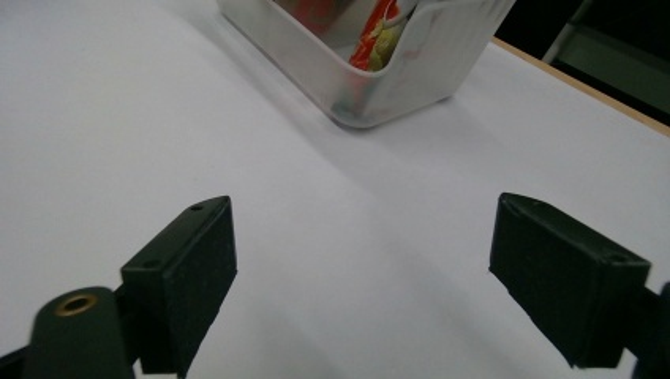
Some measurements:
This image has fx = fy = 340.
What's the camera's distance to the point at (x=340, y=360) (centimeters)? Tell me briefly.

From where the picture was taken, the point at (x=340, y=360) is about 14.6 cm away.

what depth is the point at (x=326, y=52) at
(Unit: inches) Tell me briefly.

From the viewpoint of this photo, the point at (x=326, y=52) is 8.3 in away.

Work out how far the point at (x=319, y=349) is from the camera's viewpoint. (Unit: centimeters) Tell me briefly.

The range from the camera to the point at (x=319, y=349) is 14.7 cm.

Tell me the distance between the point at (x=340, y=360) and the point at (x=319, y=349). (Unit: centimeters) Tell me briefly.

The distance from the point at (x=340, y=360) to the point at (x=319, y=349) is 1.0 cm.

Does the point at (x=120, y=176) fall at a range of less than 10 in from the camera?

yes

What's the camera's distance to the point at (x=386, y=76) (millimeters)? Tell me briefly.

The point at (x=386, y=76) is at a depth of 203 mm.

